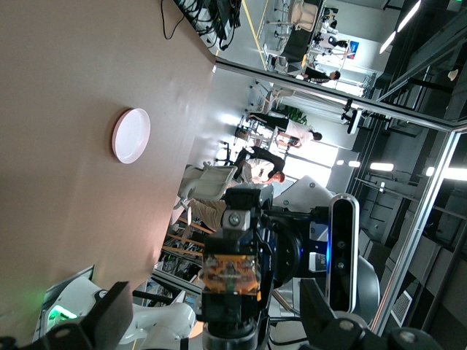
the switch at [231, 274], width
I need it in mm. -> 30 millimeters
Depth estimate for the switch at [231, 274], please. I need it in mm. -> 222 millimeters
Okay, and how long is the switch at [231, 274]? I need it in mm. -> 42 millimeters
